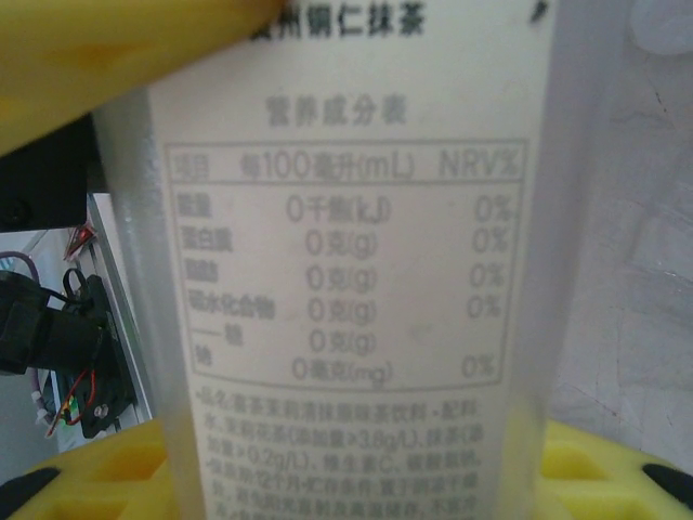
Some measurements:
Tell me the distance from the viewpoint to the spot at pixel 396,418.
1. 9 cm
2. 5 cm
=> 2.
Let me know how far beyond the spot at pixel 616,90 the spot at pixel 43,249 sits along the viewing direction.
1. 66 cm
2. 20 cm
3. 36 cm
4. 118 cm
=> 3.
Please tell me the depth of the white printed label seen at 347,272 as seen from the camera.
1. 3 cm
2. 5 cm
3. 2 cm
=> 2.
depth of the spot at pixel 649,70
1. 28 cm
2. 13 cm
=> 1.
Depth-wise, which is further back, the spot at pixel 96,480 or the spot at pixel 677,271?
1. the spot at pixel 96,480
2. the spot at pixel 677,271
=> 2.
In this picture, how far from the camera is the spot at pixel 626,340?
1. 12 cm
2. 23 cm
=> 2.
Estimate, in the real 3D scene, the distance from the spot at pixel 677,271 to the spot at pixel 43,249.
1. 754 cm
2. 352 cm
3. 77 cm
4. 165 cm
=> 3.
